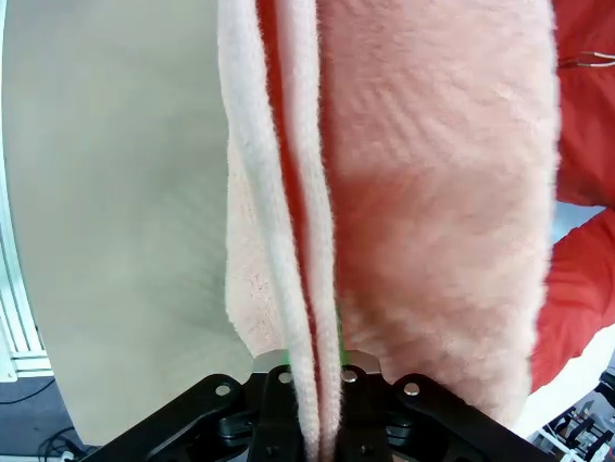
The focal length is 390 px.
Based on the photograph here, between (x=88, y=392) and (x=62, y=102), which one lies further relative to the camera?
(x=88, y=392)

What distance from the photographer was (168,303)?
543 millimetres

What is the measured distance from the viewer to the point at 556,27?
0.344 meters

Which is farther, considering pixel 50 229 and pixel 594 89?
pixel 50 229

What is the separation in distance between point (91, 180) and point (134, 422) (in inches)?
16.11

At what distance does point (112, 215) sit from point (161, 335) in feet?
0.640

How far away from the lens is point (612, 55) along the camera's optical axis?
29.1cm

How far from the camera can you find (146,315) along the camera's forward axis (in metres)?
0.534

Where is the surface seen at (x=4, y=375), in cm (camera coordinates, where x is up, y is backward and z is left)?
(-29.0, -57.8, 59.9)

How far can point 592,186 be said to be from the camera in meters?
0.377

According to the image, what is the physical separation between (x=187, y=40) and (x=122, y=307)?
14.97 inches

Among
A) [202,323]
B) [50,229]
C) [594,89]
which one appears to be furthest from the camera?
[202,323]

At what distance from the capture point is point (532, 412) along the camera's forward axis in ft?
3.666

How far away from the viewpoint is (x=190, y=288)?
0.549 m

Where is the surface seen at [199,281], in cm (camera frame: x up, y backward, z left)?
(-7.2, -55.1, 15.6)

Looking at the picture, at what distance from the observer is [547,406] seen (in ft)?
3.790

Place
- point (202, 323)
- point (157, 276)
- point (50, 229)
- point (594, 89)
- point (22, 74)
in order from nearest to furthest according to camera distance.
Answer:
point (594, 89) → point (22, 74) → point (50, 229) → point (157, 276) → point (202, 323)

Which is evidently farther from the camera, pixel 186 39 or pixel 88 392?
pixel 88 392

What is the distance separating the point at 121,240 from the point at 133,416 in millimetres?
314

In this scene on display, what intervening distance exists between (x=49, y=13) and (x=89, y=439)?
0.675 metres

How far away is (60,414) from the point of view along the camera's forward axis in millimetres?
1370

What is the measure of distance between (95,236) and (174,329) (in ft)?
0.601

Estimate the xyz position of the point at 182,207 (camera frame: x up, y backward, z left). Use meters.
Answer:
(0.032, -0.514, 0.170)
